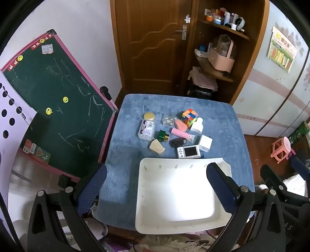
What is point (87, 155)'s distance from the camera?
19.94 inches

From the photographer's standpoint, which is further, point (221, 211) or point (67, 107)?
point (67, 107)

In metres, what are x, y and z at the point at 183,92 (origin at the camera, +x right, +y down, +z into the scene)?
(0.392, -0.517, 1.576)

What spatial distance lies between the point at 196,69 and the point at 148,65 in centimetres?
58.9

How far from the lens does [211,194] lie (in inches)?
14.45

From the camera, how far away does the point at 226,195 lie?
66 mm

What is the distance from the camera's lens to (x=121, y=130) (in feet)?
1.707

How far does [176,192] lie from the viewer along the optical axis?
37.9cm

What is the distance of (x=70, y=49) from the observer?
0.487 m

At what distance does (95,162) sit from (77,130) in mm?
193

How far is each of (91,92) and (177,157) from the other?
0.552 meters

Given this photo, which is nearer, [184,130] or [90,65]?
[184,130]

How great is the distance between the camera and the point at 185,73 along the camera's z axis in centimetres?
134.3

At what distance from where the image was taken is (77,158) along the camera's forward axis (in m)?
0.449

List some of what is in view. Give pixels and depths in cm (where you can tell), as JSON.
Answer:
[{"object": "pink case", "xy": [180, 133], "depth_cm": 49.7}, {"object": "white handheld console", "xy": [189, 152], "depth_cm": 44.6}, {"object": "clear plastic box", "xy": [146, 129]}, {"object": "wooden door", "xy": [151, 42], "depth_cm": 107.6}, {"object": "blue furry table", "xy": [123, 155], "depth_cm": 45.7}, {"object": "green chalkboard", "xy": [57, 108], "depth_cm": 36.7}]

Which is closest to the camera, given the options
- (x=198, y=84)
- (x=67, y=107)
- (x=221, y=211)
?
(x=221, y=211)

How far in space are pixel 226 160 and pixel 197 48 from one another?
1.211 metres

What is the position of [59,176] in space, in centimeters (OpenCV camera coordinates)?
(-39.6, 19.2, 34.5)
